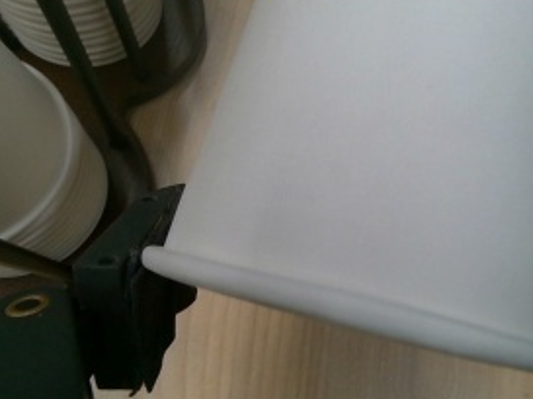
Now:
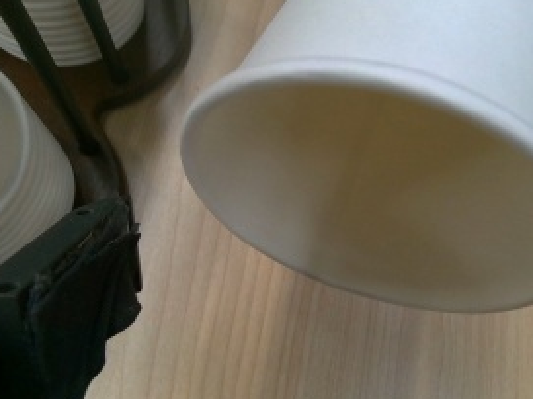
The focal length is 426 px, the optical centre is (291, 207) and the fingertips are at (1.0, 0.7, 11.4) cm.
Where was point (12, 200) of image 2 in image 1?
[60, 190]
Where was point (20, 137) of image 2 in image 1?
[64, 135]
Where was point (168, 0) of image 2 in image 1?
[183, 1]
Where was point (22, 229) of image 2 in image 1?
[70, 217]
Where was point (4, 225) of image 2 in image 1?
[54, 214]
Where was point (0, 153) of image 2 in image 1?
[50, 147]
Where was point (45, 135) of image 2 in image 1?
[83, 133]
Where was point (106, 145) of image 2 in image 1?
[133, 139]
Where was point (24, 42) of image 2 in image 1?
[66, 46]
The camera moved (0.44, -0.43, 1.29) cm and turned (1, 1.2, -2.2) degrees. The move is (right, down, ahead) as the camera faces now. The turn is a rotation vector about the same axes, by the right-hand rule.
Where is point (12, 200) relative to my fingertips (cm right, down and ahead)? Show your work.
Match in image 1: (60, 190)
Lens distortion: small
Without the rotation = (60, 190) rotated by (-1, -1.2, 2.2) degrees = (49, 188)
Parallax in x = 49 − 12 = 37 px
Pixels from centre = 49 − 291 = -242 px
Depth = (focal length × move right − pixels from centre × move ahead) / parallax = (426 × 0.44 − (-242) × 1.29) / 37 = (187.44 − (-312.18)) / 37 = 499.62 / 37 = 13.5 cm
Right of the camera = (x − centre x) × depth / focal length = (12 − 291) × 13.5 / 426 = -8.8 cm
Down from the camera = (y − centre y) × depth / focal length = (200 − 207) × 13.5 / 426 = -0.2 cm
From the fingertips = (right, down, depth) − fingertips = (-8.8, -0.2, 13.5) − (1.0, 0.7, 11.4) = (-9.8, -0.9, 2.1) cm
Between the fingers? no
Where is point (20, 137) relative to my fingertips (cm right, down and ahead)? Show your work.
Match in image 1: (64, 135)
Lens distortion: small
Without the rotation = (64, 135) rotated by (-1, -1.2, 2.2) degrees = (56, 133)
Parallax in x = 56 − 20 = 36 px
Pixels from centre = 56 − 291 = -235 px
Depth = (focal length × move right − pixels from centre × move ahead) / parallax = (426 × 0.44 − (-235) × 1.29) / 36 = (187.44 − (-303.15)) / 36 = 490.59 / 36 = 13.6 cm
Right of the camera = (x − centre x) × depth / focal length = (20 − 291) × 13.6 / 426 = -8.7 cm
Down from the camera = (y − centre y) × depth / focal length = (137 − 207) × 13.6 / 426 = -2.2 cm
From the fingertips = (right, down, depth) − fingertips = (-8.7, -2.2, 13.6) − (1.0, 0.7, 11.4) = (-9.7, -2.9, 2.2) cm
Between the fingers? no
